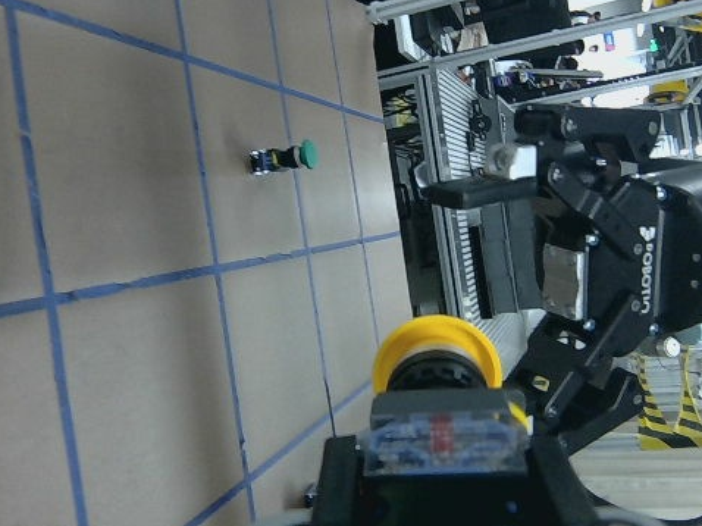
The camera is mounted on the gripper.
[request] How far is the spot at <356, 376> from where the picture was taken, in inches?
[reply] Somewhere near 43.8in.
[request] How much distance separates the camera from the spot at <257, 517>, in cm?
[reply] 79.1cm or so.
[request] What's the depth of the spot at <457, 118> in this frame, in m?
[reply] That's 2.225m.
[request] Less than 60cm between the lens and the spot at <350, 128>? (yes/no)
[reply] No
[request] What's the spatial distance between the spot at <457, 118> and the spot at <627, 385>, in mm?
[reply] Straight line: 2015mm.
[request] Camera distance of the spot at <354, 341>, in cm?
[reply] That's 112.6cm.
